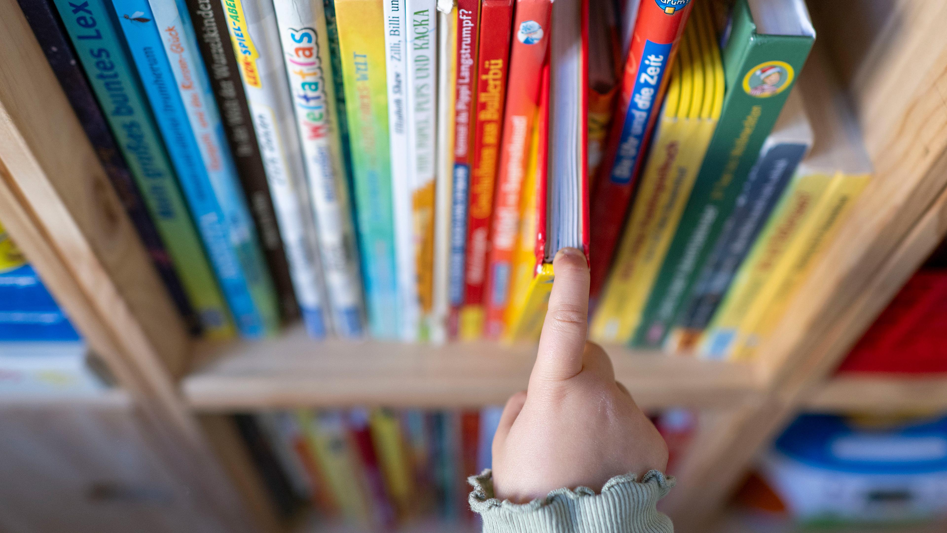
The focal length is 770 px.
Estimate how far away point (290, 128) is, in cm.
38.4
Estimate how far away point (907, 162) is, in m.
0.372
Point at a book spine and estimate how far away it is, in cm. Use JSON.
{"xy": [720, 176], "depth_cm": 40.3}
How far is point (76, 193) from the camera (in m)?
0.378
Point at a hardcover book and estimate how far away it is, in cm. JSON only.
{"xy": [746, 219], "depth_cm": 42.5}
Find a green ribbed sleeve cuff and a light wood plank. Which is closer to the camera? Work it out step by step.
Green ribbed sleeve cuff: at (577, 507), depth ≈ 32.2 cm
Light wood plank: at (429, 374), depth ≈ 50.2 cm
Depths: 32.2 < 50.2
Closer: green ribbed sleeve cuff
